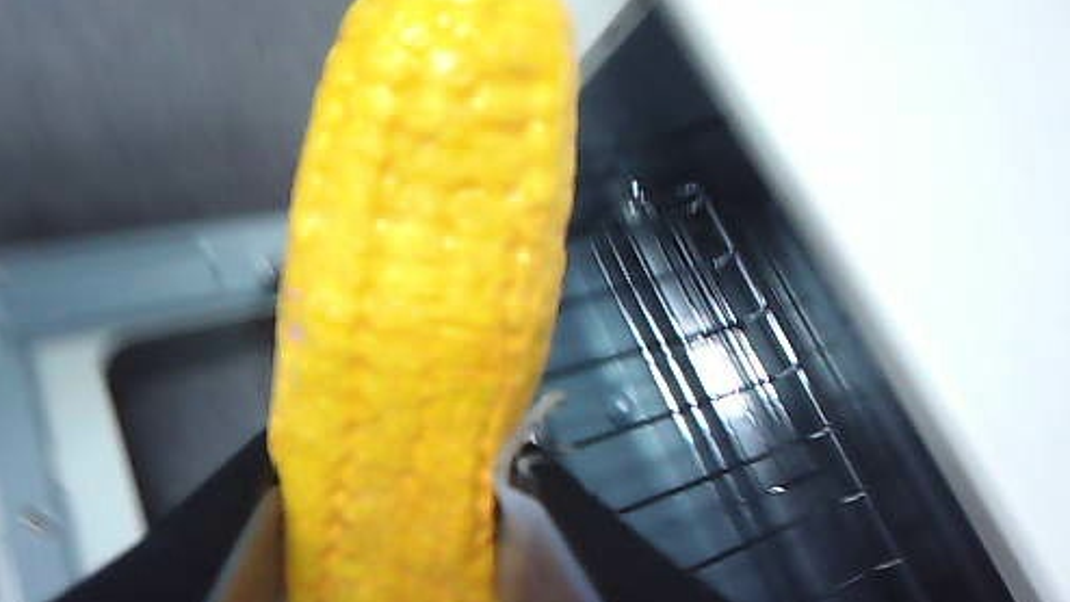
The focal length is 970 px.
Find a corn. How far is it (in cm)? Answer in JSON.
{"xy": [436, 161], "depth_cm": 10.2}
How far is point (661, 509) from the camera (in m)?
0.379
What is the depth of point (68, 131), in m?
0.368
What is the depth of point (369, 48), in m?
0.102
